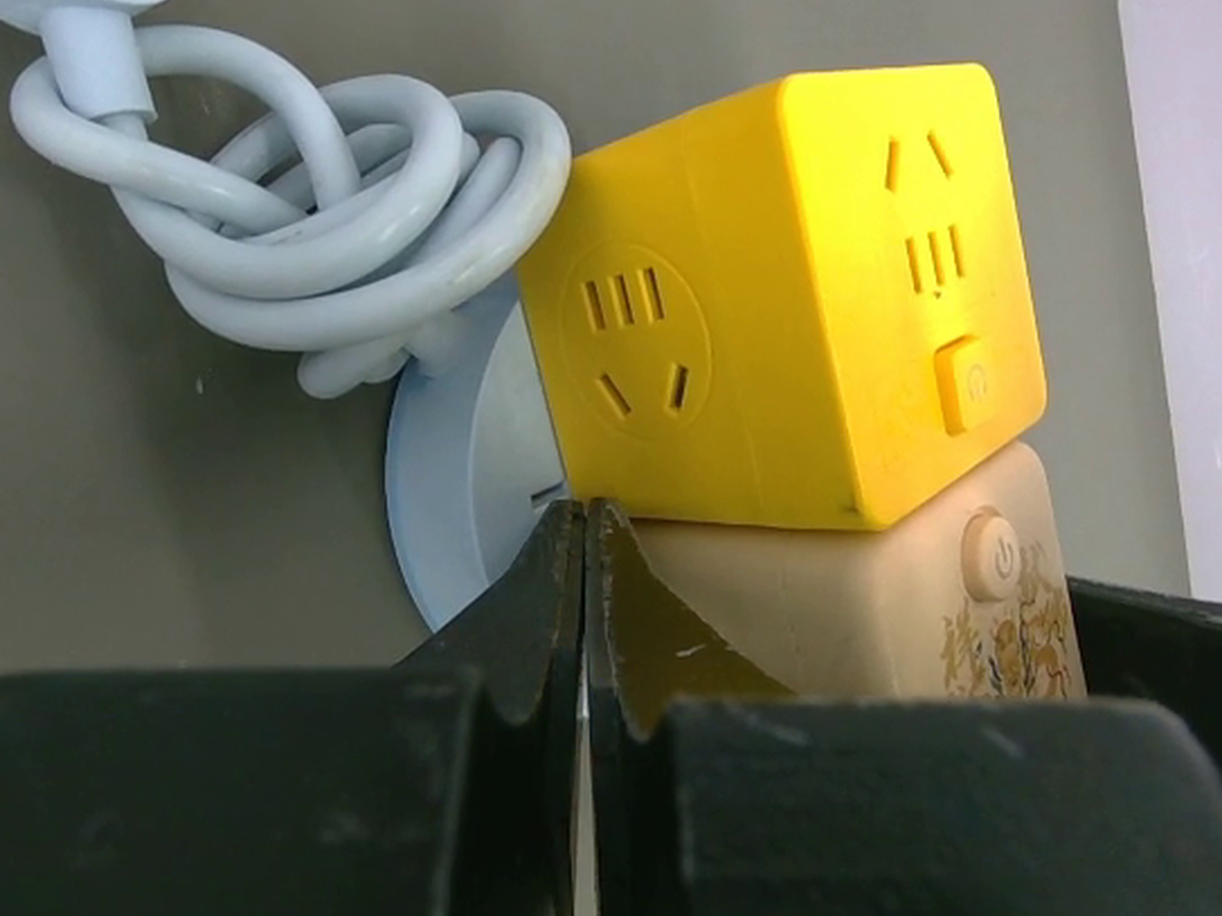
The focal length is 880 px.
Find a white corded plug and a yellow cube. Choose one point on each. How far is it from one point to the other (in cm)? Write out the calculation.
White corded plug: pixel (403, 199), depth ≈ 11.3 cm
Yellow cube: pixel (779, 295), depth ≈ 11.0 cm
Offset across the image ≈ 4.9 cm
Depth offset = 11.3 - 11.0 = 0.3 cm
Straight-line distance = sqrt(offset across the image^2 + depth offset^2) = sqrt(4.9^2 + 0.3^2) = 4.9 cm
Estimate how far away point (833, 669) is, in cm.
11.8
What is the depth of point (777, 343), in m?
0.113
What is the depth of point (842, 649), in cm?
11.6
